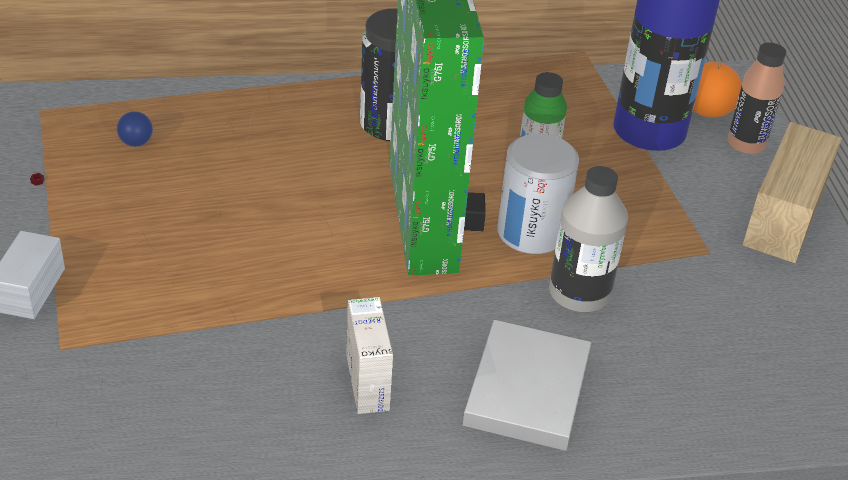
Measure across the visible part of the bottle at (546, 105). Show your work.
Actual size ≈ 4.5 cm
Edges: (525, 103), (566, 108)
Size in pixels = √((566 - 525)² + (108 - 103)²) = 41 px
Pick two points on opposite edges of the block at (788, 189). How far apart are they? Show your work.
Actual size ≈ 5.9 cm
Edges: (764, 180), (818, 201)
Size in pixels = √((818 - 764)² + (201 - 180)²) = 58 px
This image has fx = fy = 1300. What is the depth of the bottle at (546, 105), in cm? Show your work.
Depth = focal length · actual size / size in pixels = 1300 · 4.5 / 41 = 142.7 cm
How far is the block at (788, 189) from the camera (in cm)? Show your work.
Depth = focal length · actual size / size in pixels = 1300 · 5.9 / 58 = 132.2 cm
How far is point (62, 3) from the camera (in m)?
1.779
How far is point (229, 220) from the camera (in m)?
1.381
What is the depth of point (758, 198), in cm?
135.7
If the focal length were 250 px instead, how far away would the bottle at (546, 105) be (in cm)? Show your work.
Depth = focal length · actual size / size in pixels = 250 · 4.5 / 41 = 27.4 cm
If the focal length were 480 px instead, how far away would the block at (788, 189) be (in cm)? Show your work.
Depth = focal length · actual size / size in pixels = 480 · 5.9 / 58 = 48.8 cm
